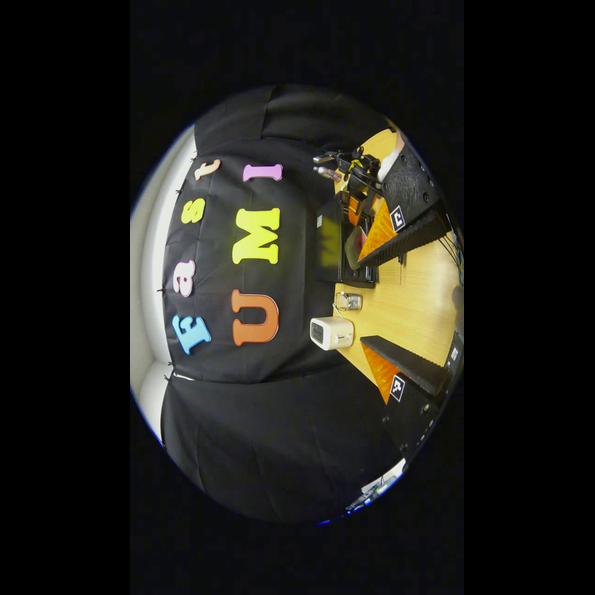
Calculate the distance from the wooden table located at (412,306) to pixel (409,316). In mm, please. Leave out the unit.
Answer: 32
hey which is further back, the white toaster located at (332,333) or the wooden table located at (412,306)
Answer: white toaster
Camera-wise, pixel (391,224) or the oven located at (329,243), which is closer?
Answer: pixel (391,224)
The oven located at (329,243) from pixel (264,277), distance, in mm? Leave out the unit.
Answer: 437
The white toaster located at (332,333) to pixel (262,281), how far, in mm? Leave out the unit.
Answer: 470
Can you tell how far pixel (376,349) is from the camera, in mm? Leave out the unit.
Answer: 104
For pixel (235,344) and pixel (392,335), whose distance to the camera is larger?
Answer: pixel (235,344)
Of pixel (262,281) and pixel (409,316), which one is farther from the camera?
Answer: pixel (262,281)
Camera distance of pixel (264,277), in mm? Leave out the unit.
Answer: 751
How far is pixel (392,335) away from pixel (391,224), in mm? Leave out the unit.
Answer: 447
